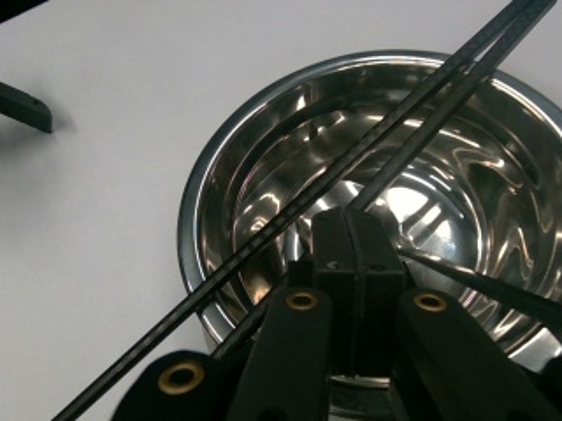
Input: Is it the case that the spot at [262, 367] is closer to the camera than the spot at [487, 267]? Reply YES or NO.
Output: YES
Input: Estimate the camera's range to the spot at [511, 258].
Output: Maybe 13 centimeters.
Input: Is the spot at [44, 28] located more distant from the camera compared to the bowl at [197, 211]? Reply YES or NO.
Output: YES
